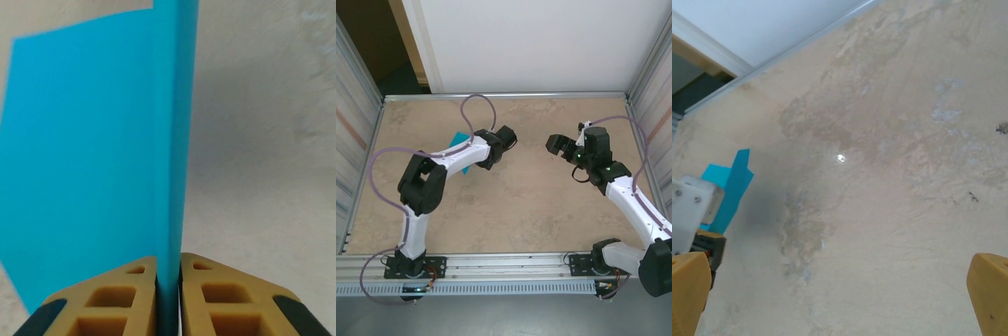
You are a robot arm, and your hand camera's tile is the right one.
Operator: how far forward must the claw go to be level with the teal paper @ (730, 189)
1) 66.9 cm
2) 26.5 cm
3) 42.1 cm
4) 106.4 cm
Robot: 2
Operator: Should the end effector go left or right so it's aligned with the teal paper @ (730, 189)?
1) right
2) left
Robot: 2
